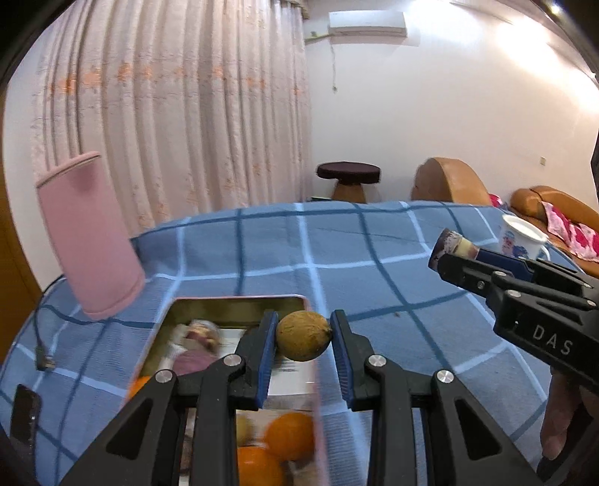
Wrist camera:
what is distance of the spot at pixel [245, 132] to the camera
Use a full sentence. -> The spot at pixel [245, 132] sits 1386 mm from the camera.
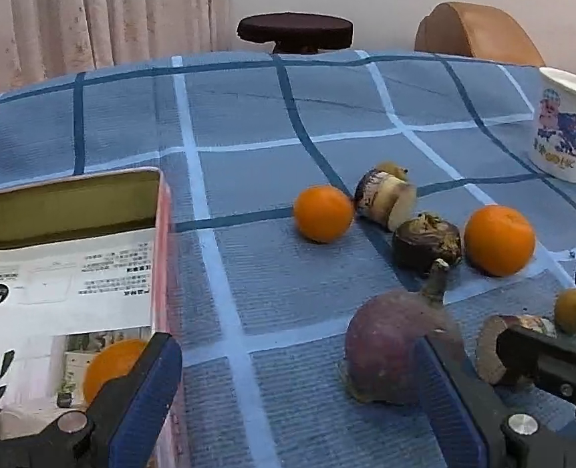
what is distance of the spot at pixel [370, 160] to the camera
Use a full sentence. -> The spot at pixel [370, 160] sits 349 mm from the camera.
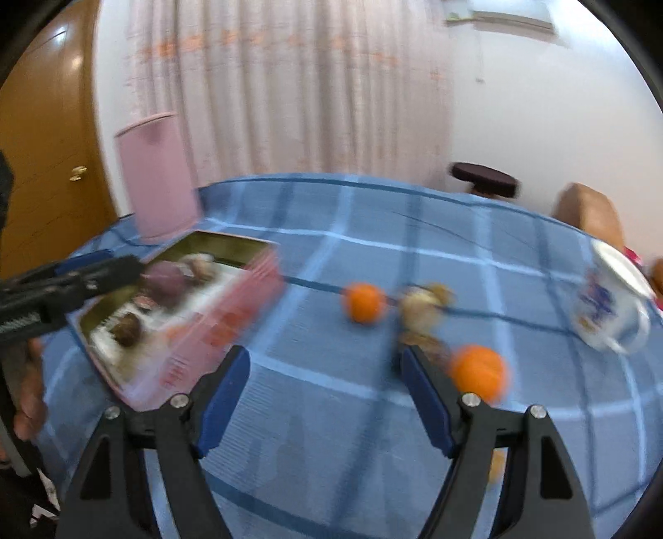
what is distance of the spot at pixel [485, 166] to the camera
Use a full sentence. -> The spot at pixel [485, 166] sits 1848 mm from the camera.
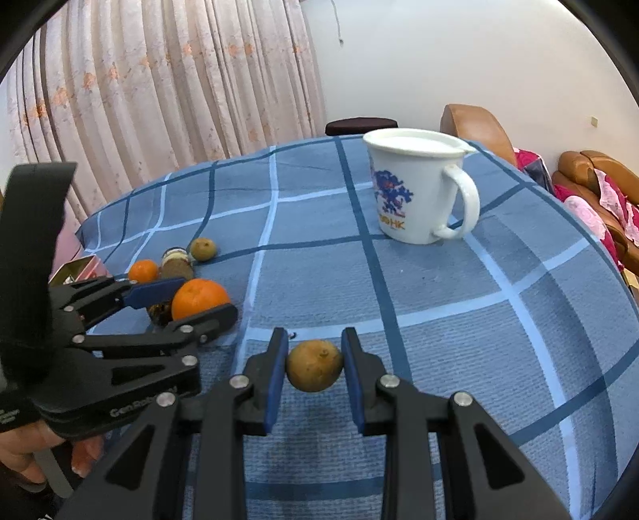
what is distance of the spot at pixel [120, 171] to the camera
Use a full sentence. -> The spot at pixel [120, 171] sits 821 mm from the camera.
